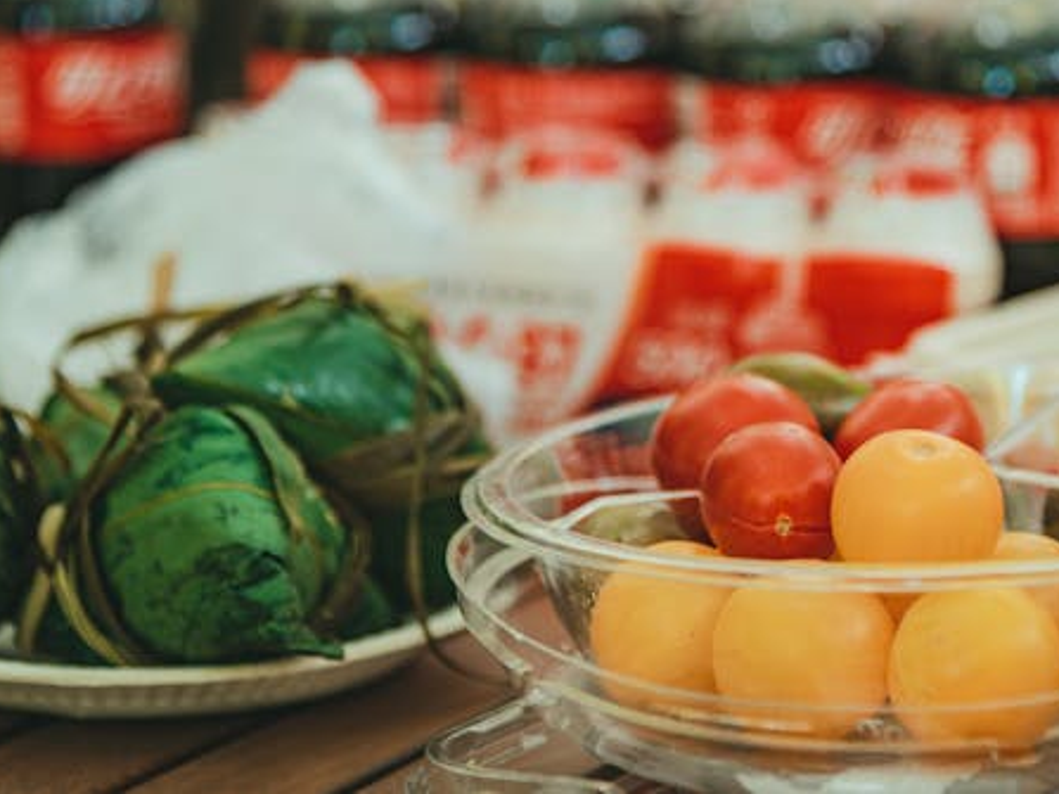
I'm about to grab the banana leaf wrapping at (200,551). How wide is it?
6.0 centimeters

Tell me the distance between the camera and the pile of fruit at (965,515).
53.2 centimeters

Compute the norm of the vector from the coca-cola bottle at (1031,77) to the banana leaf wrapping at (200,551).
29.6 centimeters

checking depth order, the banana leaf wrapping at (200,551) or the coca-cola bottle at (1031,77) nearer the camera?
the banana leaf wrapping

